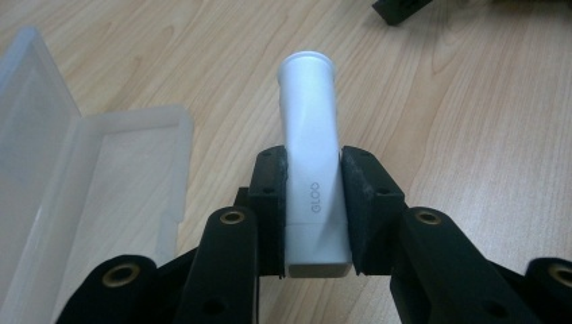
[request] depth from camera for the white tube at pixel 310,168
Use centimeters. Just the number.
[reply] 10.0
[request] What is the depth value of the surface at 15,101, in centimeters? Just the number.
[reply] 12.6
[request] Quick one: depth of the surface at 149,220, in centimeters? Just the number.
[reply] 17.5
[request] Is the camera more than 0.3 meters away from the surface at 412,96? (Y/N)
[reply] N
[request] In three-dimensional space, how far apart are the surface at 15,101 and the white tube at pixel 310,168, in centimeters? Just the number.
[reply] 13.1
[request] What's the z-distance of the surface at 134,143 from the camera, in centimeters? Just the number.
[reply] 20.3
